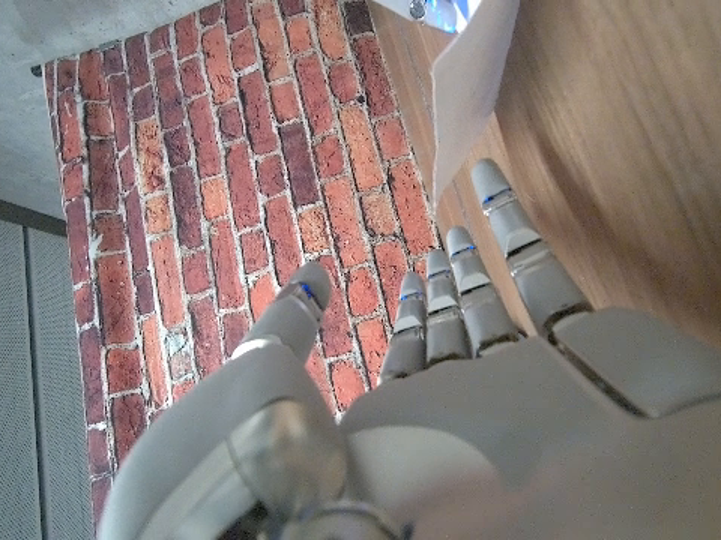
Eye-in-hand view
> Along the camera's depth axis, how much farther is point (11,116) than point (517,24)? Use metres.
Point (11,116) is farther by 0.939 metres.
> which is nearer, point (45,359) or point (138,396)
That would be point (138,396).
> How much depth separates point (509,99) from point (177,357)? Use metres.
My estimate is 0.533 metres.
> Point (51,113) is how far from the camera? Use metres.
Depth: 0.889 metres.
